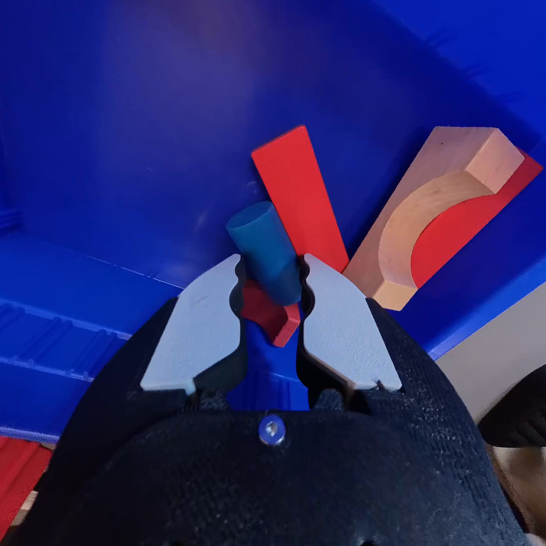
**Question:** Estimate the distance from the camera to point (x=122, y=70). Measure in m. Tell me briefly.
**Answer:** 0.106 meters, roughly.

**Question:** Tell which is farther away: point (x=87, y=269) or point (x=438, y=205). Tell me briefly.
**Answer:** point (x=87, y=269)

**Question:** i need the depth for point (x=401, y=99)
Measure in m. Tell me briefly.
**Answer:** About 0.112 meters.

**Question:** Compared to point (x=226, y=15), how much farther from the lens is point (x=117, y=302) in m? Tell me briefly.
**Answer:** Estimated 0.052 meters.

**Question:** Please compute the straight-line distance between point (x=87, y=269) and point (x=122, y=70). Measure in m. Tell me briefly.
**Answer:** Roughly 0.117 meters in a straight line.

